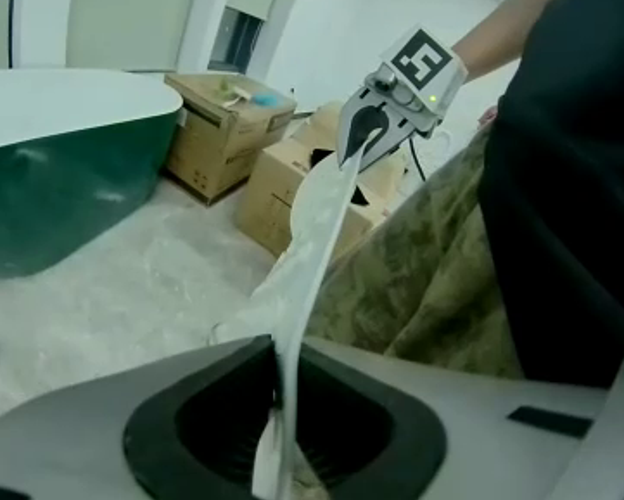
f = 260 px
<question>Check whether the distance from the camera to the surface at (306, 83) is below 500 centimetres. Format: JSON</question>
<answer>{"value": true}</answer>
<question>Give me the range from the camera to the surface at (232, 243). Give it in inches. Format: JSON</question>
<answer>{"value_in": 51.6}</answer>
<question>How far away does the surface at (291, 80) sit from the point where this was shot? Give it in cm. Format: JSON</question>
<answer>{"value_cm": 266.9}</answer>
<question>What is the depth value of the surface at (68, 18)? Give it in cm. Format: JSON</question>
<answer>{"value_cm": 59.8}</answer>
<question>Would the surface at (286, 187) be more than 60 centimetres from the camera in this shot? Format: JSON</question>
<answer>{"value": true}</answer>
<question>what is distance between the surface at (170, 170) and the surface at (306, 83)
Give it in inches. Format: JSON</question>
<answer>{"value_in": 104.1}</answer>
